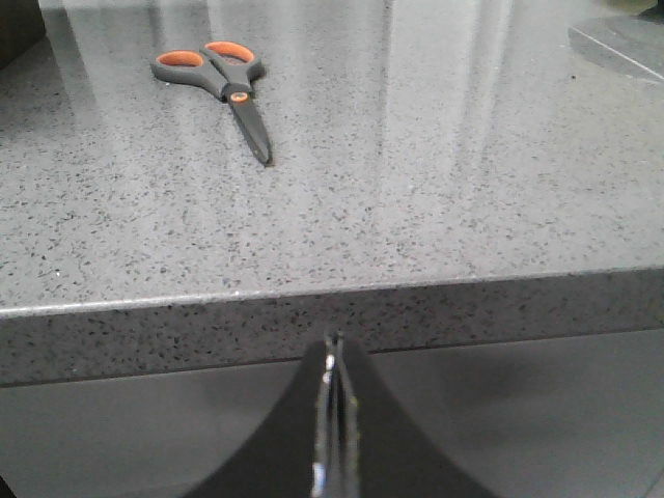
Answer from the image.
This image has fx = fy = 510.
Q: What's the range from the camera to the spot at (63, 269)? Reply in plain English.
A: I'd estimate 20.9 cm.
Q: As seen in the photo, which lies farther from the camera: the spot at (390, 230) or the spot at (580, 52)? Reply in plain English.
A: I'd go with the spot at (580, 52).
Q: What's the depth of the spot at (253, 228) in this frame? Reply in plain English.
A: Around 23.2 cm.
